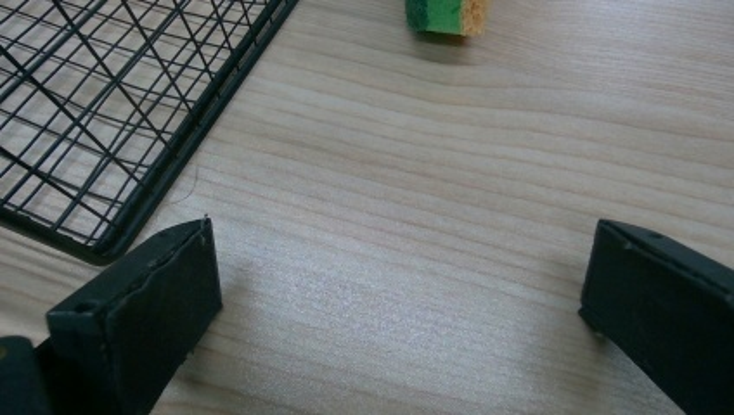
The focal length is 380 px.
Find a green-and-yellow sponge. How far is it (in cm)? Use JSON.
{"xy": [464, 19], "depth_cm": 12.0}
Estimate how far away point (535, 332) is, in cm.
9.1
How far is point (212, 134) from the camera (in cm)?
11.9
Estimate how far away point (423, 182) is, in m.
0.11
